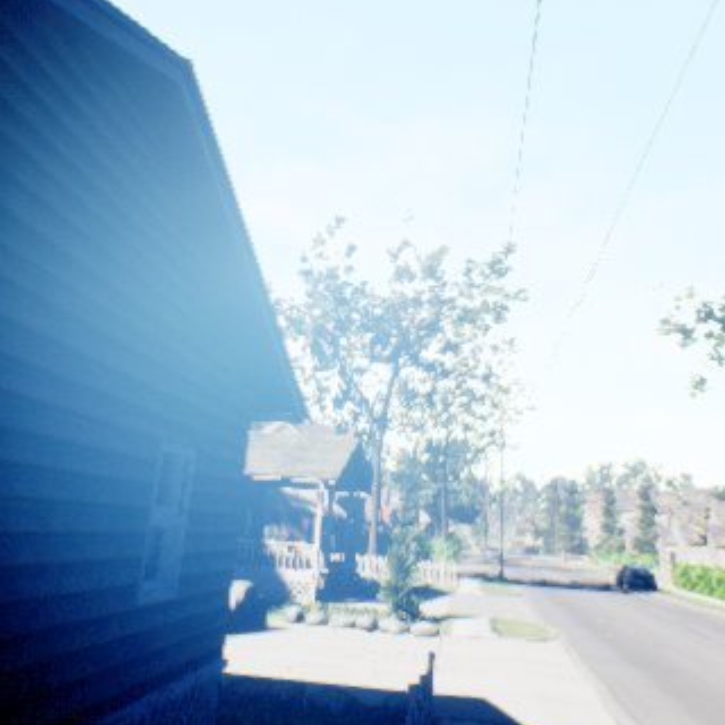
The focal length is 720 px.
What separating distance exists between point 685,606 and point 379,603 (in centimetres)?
1945

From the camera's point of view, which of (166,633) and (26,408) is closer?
(26,408)

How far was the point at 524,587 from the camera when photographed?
4504 centimetres

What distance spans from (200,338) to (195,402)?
2.45 feet

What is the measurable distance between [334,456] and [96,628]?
2480 cm

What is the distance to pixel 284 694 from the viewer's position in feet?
39.8

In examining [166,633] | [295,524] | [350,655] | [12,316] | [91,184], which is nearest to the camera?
[12,316]

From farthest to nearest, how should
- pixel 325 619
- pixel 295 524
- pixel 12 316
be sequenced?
pixel 295 524, pixel 325 619, pixel 12 316

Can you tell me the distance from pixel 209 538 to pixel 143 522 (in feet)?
6.69

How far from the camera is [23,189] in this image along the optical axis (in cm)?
507

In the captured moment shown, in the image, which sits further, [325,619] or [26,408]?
[325,619]

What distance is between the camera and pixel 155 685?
799 centimetres

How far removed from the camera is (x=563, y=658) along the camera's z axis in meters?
19.2

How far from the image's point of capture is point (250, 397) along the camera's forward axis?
1076cm

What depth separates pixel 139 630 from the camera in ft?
24.6

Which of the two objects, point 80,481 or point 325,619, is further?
point 325,619

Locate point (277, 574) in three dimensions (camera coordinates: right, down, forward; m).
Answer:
(-3.27, 7.88, 28.74)

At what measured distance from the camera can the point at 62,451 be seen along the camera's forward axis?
19.2ft

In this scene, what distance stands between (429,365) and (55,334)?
123ft

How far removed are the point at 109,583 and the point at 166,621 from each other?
158cm

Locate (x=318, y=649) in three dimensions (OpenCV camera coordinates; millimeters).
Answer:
(-1070, 6688, 18153)

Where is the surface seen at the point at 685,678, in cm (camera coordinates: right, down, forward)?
(741, 714, 1763)

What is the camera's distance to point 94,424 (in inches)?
249
